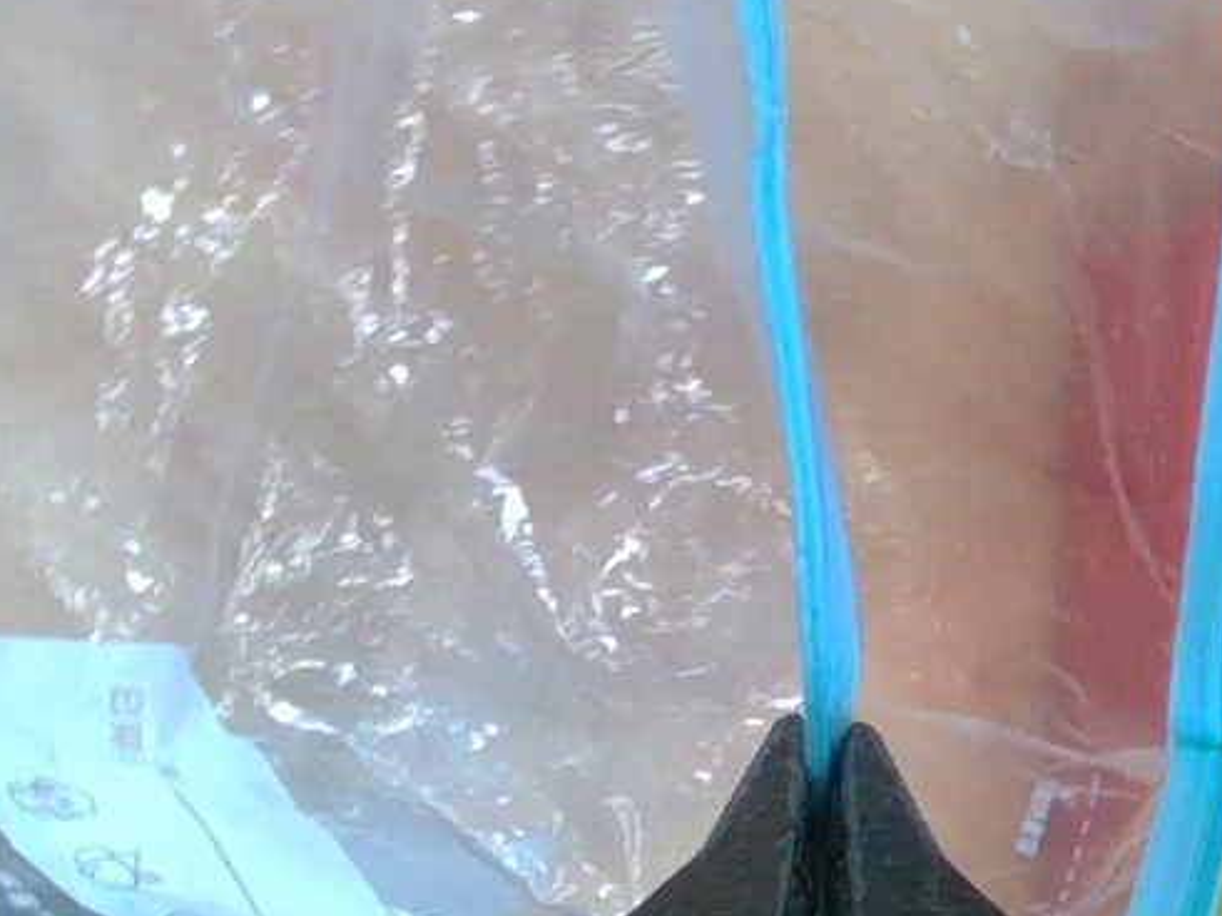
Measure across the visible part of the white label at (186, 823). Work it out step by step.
Actual span ≈ 4.9 cm
Opposite edges: (83, 907), (265, 760)
Apparent span = √((265 - 83)² + (907 - 760)²) = 234 px
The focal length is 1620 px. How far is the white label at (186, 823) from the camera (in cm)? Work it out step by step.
Distance from the camera = focal length · actual span / apparent span = 1620 · 4.9 / 234 = 33.9 cm
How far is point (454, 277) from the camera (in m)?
0.33
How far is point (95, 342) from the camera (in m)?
0.32
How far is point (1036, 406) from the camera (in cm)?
40.9
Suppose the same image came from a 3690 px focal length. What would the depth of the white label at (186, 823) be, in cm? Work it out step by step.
Distance from the camera = focal length · actual span / apparent span = 3690 · 4.9 / 234 = 77.3 cm
